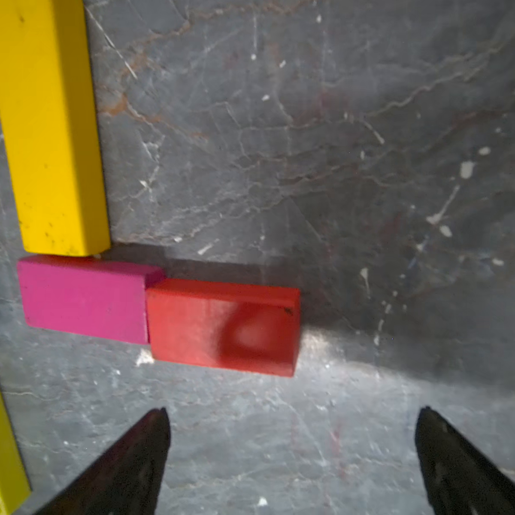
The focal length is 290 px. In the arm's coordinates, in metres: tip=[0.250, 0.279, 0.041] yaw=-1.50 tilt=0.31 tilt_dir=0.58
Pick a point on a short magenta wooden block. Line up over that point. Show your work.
Short magenta wooden block: pixel (87, 299)
Where the gripper would land: (313, 368)
Error right in the picture ≈ -0.091 m
Error up in the picture ≈ 0.030 m
Picture right, in the arm's axes = (cos(yaw), sin(yaw)) = (cos(-1.50), sin(-1.50)) = (0.071, -0.997)
Picture up, in the arm's axes = (-sin(yaw), cos(yaw)) = (0.997, 0.071)
Move = error right × picture right + error up × picture up = -0.091 × (0.071, -0.997) + 0.030 × (0.997, 0.071) = (0.023, 0.093) m
Target = tip + move = (0.250, 0.279) + (0.023, 0.093) = (0.273, 0.372) m
Distance to move = √(0.023² + 0.093²) = 0.096 m
Lined up before moving (within 0.02 m)? 0.096 ≥ 0.02, so no
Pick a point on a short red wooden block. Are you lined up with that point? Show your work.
Short red wooden block: pixel (222, 327)
Where the gripper would land: (313, 368)
Error right in the picture ≈ -0.033 m
Error up in the picture ≈ 0.022 m
Picture right, in the arm's axes = (cos(yaw), sin(yaw)) = (cos(-1.50), sin(-1.50)) = (0.071, -0.997)
Picture up, in the arm's axes = (-sin(yaw), cos(yaw)) = (0.997, 0.071)
Move = error right × picture right + error up × picture up = -0.033 × (0.071, -0.997) + 0.022 × (0.997, 0.071) = (0.020, 0.034) m
Target = tip + move = (0.250, 0.279) + (0.020, 0.034) = (0.270, 0.313) m
Distance to move = √(0.020² + 0.034²) = 0.039 m
Lined up (within 0.02 m)? 0.039 ≥ 0.02, so no
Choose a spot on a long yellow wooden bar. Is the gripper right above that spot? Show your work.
Long yellow wooden bar: pixel (46, 129)
Where the gripper would land: (313, 368)
Error right in the picture ≈ -0.096 m
Error up in the picture ≈ 0.090 m
Picture right, in the arm's axes = (cos(yaw), sin(yaw)) = (cos(-1.50), sin(-1.50)) = (0.071, -0.997)
Picture up, in the arm's axes = (-sin(yaw), cos(yaw)) = (0.997, 0.071)
Move = error right × picture right + error up × picture up = -0.096 × (0.071, -0.997) + 0.090 × (0.997, 0.071) = (0.083, 0.102) m
Target = tip + move = (0.250, 0.279) + (0.083, 0.102) = (0.333, 0.381) m
Distance to move = √(0.083² + 0.102²) = 0.132 m
Lined up (within 0.02 m)? 0.132 ≥ 0.02, so no
